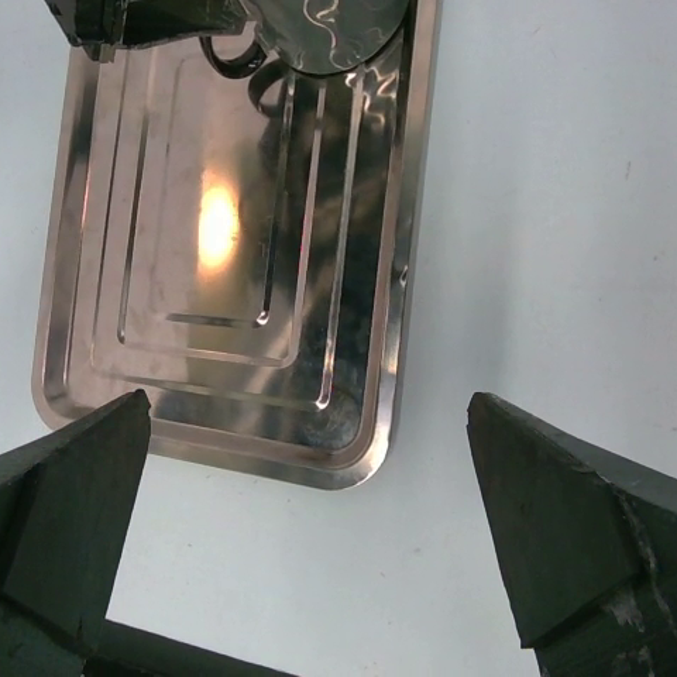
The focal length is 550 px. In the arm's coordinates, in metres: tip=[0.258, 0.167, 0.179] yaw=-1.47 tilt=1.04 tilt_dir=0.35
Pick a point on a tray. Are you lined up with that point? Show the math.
Tray: pixel (226, 275)
Going straight down, the gripper lands at: (426, 402)
Error right in the picture ~ -0.121 m
Error up in the picture ~ 0.078 m
Picture right, in the arm's axes = (cos(yaw), sin(yaw)) = (cos(-1.47), sin(-1.47)) = (0.101, -0.995)
Picture up, in the arm's axes = (-sin(yaw), cos(yaw)) = (0.995, 0.101)
Move = error right * picture right + error up * picture up = -0.121 * (0.101, -0.995) + 0.078 * (0.995, 0.101) = (0.065, 0.128) m
New position = tip + move = (0.258, 0.167) + (0.065, 0.128) = (0.323, 0.295) m
Length of the move = sqrt(0.065**2 + 0.128**2) = 0.144 m
Lined up (within 0.02 m)? 0.144 >= 0.02, so no
